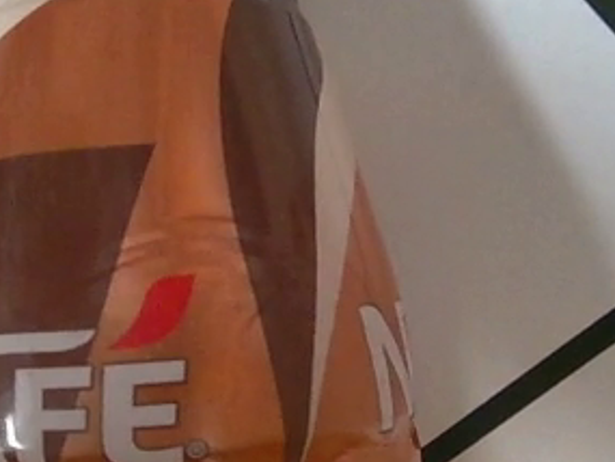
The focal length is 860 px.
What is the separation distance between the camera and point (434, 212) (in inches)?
4.85

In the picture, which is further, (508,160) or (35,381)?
(508,160)

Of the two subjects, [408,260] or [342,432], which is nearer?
[342,432]

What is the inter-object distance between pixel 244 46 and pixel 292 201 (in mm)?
15

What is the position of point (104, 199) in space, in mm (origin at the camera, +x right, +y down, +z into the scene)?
(-18, -3, 73)

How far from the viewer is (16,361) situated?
0.070 meters

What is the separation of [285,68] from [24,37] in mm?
25

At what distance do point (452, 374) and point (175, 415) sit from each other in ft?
0.211

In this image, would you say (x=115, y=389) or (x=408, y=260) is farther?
(x=408, y=260)

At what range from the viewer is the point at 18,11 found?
8.1 cm

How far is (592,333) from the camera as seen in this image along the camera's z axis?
0.123m

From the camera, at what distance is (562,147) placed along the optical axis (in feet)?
0.396

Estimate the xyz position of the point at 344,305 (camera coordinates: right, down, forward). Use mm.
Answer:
(3, 7, 79)

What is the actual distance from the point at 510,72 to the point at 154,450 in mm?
76

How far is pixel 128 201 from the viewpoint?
2.89 inches

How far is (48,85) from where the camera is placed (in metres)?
0.077

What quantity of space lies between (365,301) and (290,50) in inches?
0.99

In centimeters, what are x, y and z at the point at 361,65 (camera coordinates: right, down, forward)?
(0.7, -2.3, 12.2)

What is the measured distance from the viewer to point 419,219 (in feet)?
0.405

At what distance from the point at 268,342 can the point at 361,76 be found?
0.059 meters

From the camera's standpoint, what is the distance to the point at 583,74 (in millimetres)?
120
